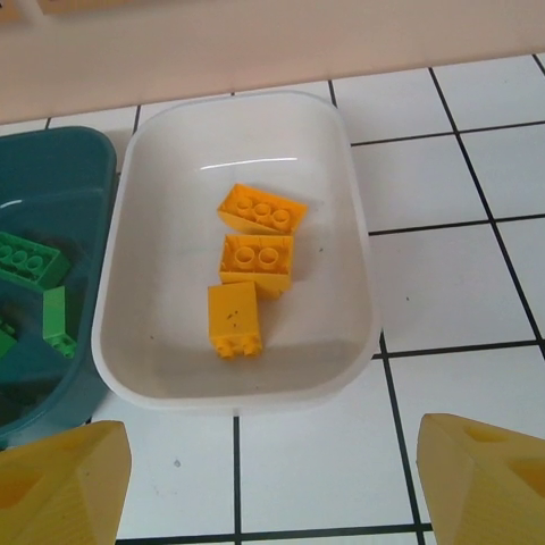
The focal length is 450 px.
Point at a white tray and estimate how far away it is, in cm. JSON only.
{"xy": [277, 142], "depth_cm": 38.0}
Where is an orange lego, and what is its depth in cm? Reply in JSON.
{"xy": [250, 210], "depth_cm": 34.6}
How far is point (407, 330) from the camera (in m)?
0.30
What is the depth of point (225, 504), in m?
0.26
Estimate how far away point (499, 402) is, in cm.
27.1
